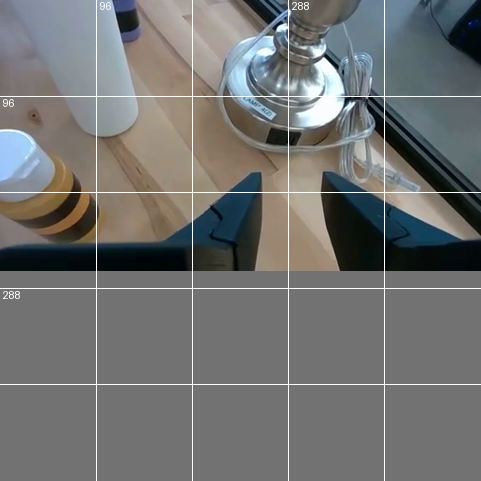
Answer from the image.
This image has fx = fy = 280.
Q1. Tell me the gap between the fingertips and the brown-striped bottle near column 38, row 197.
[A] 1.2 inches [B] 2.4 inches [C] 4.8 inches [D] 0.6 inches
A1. C

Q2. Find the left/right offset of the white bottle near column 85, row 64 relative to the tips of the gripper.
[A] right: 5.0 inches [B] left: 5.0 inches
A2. B

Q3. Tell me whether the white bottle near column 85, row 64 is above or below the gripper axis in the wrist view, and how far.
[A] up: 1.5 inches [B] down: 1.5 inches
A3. A

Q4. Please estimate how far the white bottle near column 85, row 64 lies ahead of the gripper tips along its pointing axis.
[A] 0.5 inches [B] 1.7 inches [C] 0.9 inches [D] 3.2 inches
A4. D

